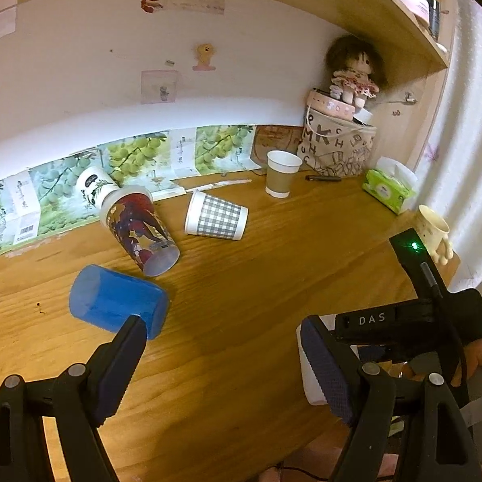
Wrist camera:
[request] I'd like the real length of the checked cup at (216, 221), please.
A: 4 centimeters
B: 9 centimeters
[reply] B
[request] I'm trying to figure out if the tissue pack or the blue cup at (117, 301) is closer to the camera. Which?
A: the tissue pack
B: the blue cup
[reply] B
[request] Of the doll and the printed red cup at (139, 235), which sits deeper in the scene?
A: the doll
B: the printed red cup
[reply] A
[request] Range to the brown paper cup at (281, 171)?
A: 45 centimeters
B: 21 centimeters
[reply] A
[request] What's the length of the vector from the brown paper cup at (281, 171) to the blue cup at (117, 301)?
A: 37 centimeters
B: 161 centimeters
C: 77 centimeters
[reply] A
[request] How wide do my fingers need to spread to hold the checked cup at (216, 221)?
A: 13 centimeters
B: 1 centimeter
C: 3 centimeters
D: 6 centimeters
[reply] D
